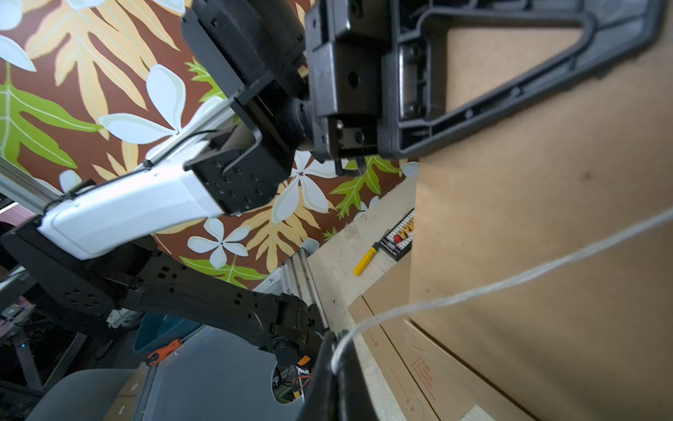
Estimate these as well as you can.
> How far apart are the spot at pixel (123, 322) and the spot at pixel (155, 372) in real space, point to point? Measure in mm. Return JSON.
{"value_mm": 523}
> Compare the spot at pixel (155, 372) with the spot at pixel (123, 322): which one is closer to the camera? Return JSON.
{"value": "spot at pixel (155, 372)"}
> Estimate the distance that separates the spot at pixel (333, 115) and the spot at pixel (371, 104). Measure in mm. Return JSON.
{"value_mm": 20}
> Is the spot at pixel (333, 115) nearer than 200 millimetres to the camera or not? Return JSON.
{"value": true}
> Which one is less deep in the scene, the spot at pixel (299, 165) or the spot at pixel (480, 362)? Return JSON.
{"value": "spot at pixel (480, 362)"}
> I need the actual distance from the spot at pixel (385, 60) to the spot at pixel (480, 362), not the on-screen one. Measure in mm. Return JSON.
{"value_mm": 184}
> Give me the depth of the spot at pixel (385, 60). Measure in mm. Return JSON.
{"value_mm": 108}
